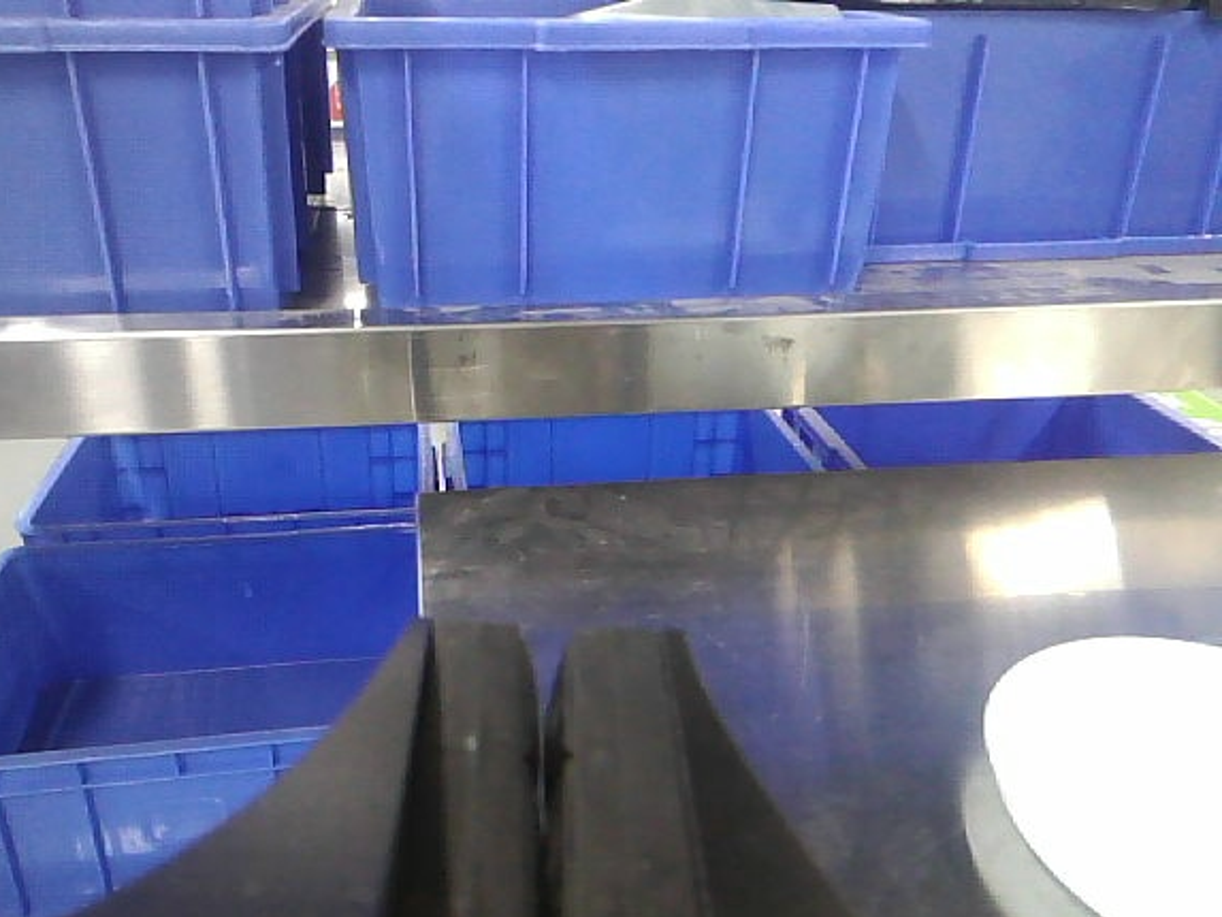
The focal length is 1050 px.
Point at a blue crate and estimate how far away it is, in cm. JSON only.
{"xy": [551, 158], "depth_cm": 61.7}
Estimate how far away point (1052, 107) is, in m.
0.743
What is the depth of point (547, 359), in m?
0.597
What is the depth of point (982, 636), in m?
0.494
